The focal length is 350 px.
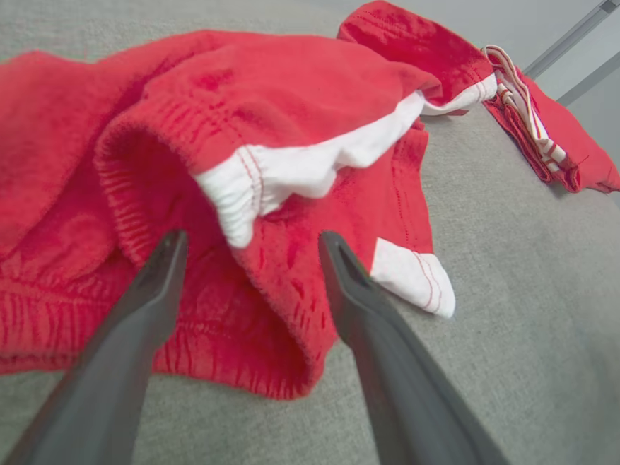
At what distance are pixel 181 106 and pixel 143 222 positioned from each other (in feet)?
0.122

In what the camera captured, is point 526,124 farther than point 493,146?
Yes

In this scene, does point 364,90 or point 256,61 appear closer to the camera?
point 256,61

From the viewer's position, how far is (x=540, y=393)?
0.689 feet

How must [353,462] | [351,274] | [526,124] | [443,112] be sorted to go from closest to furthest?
[351,274] → [353,462] → [443,112] → [526,124]

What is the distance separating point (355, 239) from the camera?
0.558 feet

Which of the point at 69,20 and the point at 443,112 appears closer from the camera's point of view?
the point at 69,20

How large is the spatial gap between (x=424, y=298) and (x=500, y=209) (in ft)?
0.466

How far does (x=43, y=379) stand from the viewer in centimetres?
9.8

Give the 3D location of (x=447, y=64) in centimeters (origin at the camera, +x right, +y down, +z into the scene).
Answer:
(10.4, -12.9, 27.3)

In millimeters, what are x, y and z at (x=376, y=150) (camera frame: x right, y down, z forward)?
(31, -39, 169)

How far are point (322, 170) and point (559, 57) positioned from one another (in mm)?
1340

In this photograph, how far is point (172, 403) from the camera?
0.368 feet

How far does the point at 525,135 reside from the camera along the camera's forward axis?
1.184ft

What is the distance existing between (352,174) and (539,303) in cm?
16.5

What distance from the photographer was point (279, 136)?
0.110 metres

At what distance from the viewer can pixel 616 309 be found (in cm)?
30.6

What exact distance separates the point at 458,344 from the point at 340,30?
227 millimetres

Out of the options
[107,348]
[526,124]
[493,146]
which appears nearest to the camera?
[107,348]

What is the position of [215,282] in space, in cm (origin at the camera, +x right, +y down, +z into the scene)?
(-3.4, 1.8, 12.4)

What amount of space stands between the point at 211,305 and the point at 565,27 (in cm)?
127.2

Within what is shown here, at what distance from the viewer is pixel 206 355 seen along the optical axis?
12.1cm

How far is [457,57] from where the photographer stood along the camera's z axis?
27.1 cm
